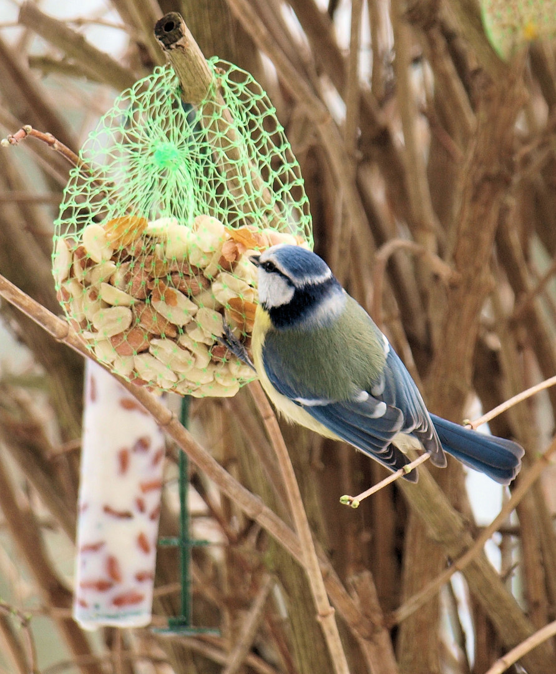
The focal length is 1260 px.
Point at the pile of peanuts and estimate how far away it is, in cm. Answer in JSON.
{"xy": [163, 297], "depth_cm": 39.4}
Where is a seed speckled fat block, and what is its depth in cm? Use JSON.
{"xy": [116, 506], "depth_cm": 48.9}
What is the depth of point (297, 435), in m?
0.509
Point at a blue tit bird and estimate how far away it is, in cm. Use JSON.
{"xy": [351, 371], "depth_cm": 42.6}
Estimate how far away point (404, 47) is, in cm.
55.4
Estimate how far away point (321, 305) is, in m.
0.427
